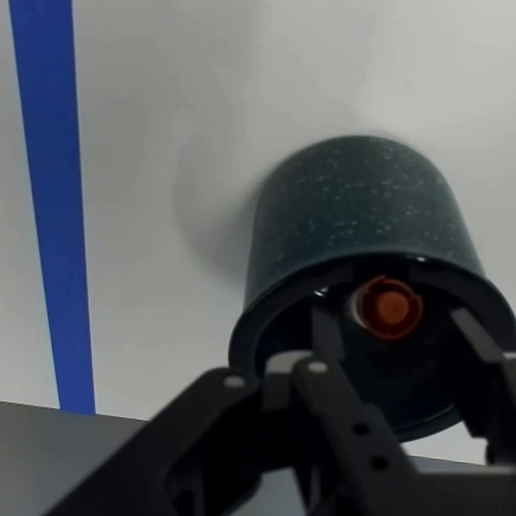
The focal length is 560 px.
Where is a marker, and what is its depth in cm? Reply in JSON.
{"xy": [390, 307], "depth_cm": 16.0}
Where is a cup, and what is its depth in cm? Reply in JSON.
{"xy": [362, 204], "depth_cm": 19.5}
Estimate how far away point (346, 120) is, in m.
0.234
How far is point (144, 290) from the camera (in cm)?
29.8
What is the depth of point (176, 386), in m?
0.349
